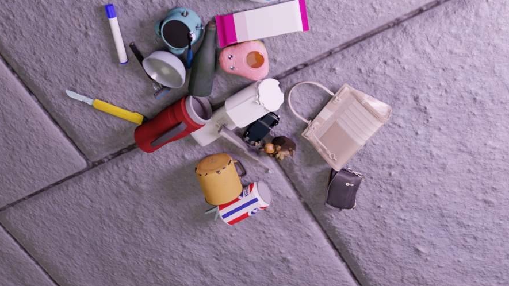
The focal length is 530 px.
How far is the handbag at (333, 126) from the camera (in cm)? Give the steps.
Edge pixels: (295, 84), (362, 147)
Physical span parallel to the image plane ≈ 20.2 cm
Span in pixels = √((362 − 295)² + (147 − 84)²) = 92 px
Depth = focal length × physical span / span in pixels = 530 × 20.2 / 92 = 116.4 cm
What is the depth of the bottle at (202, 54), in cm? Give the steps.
Edge pixels: (209, 21), (199, 96)
Physical span parallel to the image plane ≈ 16.9 cm
Span in pixels = √((209 − 199)² + (96 − 21)²) = 76 px
Depth = focal length × physical span / span in pixels = 530 × 16.9 / 76 = 117.9 cm
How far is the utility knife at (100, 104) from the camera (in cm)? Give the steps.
Edge pixels: (65, 93), (145, 120)
Physical span parallel to the image plane ≈ 21.4 cm
Span in pixels = √((145 − 65)² + (120 − 93)²) = 84 px
Depth = focal length × physical span / span in pixels = 530 × 21.4 / 84 = 135.0 cm
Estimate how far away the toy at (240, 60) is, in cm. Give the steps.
Edge pixels: (218, 60), (268, 60)
Physical span parallel to the image plane ≈ 10.9 cm
Span in pixels = 268 − 218 = 50 px
Depth = focal length × physical span / span in pixels = 530 × 10.9 / 50 = 115.5 cm
